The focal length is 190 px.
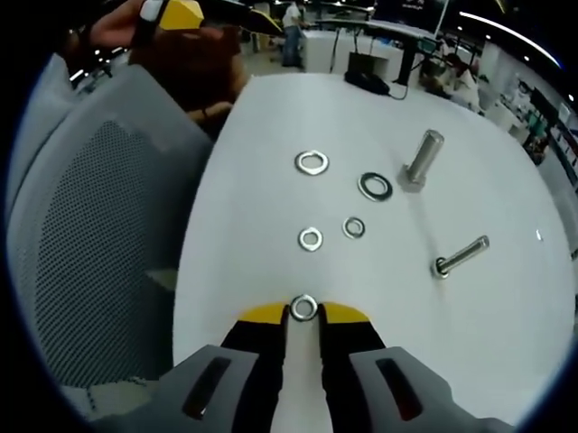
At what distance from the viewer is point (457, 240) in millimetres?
144

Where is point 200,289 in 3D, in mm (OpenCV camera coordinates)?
(-76, 54, 130)

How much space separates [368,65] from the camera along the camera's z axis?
64.69 inches

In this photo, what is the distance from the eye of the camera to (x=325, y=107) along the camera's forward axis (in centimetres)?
26.4

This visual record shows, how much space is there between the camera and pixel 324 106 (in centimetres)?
26.5

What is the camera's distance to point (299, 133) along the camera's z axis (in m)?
0.224

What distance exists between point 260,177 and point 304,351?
0.521 ft

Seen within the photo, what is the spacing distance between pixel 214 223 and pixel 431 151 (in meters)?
0.206

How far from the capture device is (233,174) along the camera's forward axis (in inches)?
7.48

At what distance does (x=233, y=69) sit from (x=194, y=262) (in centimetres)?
67.2

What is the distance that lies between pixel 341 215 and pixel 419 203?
0.088m

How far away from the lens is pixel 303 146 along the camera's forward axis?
21.0 cm

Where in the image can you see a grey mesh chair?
[100,226]

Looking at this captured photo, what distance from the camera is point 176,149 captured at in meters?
0.194

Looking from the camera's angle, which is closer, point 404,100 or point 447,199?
point 447,199

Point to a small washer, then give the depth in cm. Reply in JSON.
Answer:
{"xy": [304, 309], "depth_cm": 12.3}

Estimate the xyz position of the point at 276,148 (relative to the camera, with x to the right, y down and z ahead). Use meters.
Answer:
(-0.023, -0.082, 0.209)

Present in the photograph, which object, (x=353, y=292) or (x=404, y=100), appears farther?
(x=404, y=100)

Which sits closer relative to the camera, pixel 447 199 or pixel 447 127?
pixel 447 199
